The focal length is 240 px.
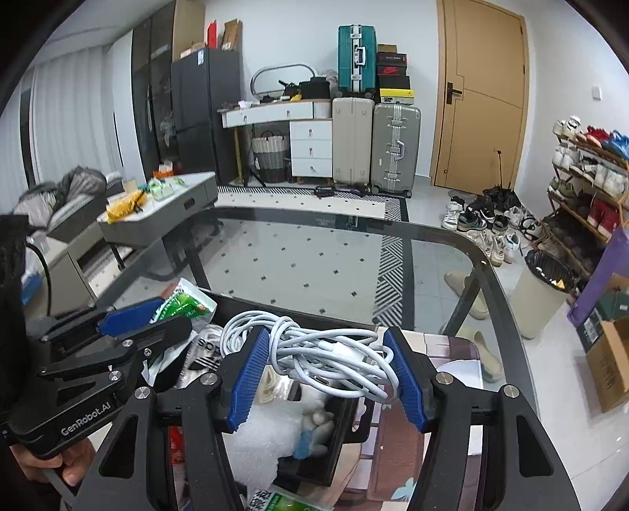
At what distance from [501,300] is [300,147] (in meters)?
1.846

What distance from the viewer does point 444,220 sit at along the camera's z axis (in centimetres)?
138.0

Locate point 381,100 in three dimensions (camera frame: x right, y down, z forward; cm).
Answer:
(40.7, -127.5, 142.6)

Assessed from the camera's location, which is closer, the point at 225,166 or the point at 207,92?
the point at 207,92

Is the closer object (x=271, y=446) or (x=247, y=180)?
(x=271, y=446)

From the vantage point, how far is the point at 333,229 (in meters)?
0.502

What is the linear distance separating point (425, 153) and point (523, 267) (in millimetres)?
1399

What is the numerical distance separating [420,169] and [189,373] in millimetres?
2378

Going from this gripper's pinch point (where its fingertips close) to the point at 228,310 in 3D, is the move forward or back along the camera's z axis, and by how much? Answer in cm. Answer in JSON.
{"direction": "forward", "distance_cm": 7.7}

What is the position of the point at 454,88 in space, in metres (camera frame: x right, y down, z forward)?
(1.129, -1.616, 1.430)

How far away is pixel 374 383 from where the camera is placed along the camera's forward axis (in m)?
0.094

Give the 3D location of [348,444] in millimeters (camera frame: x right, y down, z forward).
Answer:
(19, 146, 167)

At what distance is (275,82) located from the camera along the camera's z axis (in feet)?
5.526

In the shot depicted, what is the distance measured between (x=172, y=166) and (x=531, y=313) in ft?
10.221

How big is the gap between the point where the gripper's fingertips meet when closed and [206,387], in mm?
73

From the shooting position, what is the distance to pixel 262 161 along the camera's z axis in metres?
1.953

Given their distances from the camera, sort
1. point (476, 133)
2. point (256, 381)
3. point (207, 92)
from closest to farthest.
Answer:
point (256, 381)
point (207, 92)
point (476, 133)

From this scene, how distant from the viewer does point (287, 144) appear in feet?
5.960

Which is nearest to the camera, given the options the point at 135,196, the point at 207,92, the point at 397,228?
the point at 397,228

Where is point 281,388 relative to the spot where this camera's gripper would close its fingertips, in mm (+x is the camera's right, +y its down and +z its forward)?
(-39, 62, 56)

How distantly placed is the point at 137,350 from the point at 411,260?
419 mm

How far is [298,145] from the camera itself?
1735mm

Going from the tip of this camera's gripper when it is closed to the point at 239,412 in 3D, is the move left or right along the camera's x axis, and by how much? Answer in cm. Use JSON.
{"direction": "left", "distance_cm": 3.1}

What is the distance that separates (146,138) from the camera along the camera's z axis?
1885 mm

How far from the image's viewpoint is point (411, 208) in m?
1.622

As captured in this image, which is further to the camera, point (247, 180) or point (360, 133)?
point (247, 180)

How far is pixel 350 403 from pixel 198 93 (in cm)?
244.7
